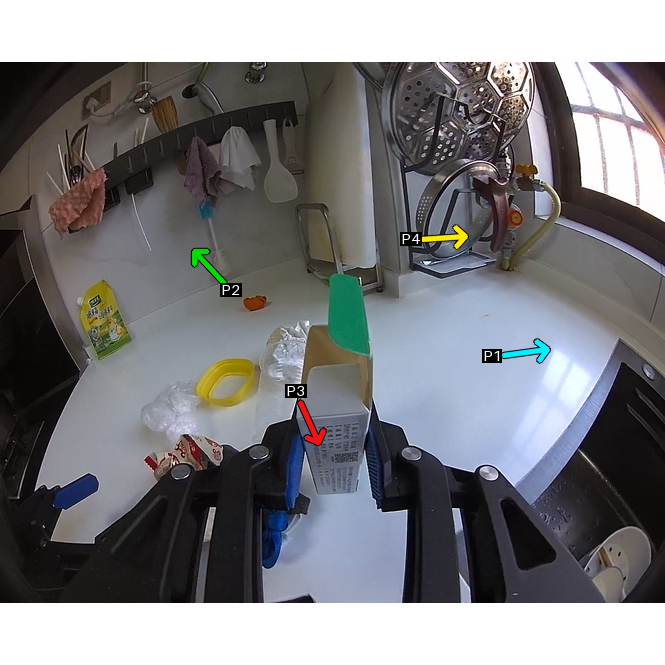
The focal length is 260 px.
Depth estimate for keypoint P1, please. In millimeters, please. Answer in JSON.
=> {"value_mm": 252}
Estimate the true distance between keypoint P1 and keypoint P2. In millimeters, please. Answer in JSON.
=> {"value_mm": 680}
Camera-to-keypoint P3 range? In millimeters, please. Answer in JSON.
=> {"value_mm": 96}
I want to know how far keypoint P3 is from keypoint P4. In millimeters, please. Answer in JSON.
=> {"value_mm": 452}
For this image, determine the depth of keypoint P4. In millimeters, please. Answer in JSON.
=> {"value_mm": 393}
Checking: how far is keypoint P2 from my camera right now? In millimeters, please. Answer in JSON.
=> {"value_mm": 490}
